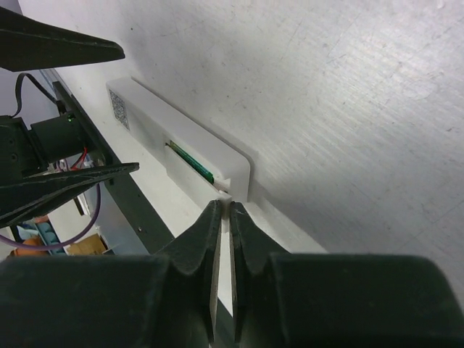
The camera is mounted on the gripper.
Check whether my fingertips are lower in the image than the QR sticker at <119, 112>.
yes

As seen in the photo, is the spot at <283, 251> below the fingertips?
yes

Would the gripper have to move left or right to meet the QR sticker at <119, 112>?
left

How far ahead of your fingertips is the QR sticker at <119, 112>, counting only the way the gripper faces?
95 millimetres

